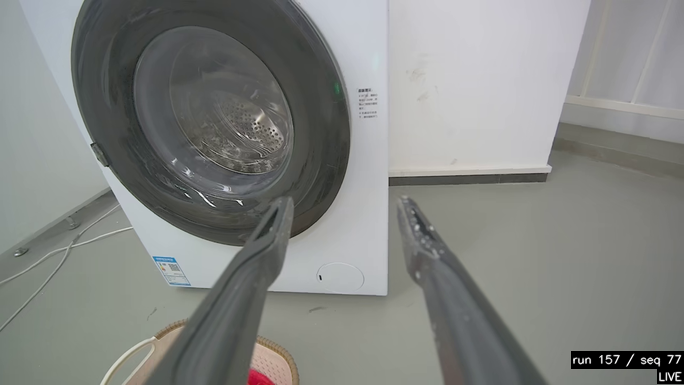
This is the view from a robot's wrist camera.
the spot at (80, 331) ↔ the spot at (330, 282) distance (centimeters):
69
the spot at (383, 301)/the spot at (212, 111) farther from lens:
spot at (383, 301)
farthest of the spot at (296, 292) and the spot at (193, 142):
spot at (296, 292)
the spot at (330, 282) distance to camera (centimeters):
65
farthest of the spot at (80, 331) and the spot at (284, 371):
spot at (80, 331)
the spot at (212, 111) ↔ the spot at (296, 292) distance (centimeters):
51
